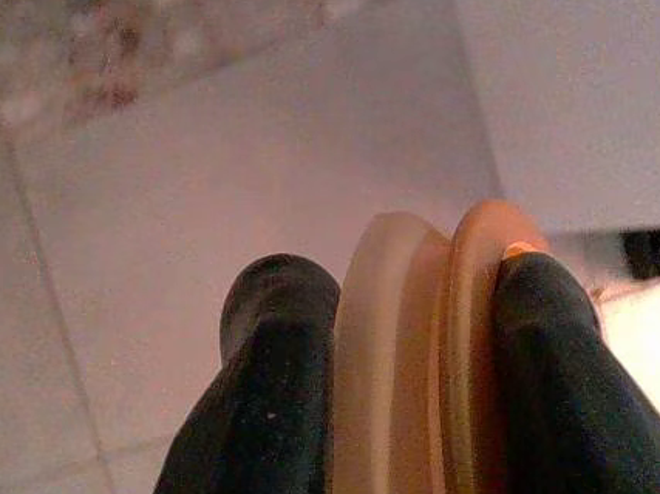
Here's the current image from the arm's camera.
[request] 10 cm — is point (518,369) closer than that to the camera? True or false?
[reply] true
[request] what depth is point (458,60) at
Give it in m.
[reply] 0.692 m
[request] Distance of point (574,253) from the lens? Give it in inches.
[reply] 28.1 in
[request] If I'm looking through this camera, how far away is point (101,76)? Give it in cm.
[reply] 64.6 cm
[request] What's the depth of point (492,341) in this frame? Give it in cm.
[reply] 8.0 cm
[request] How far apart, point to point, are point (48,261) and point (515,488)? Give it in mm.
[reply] 654 mm
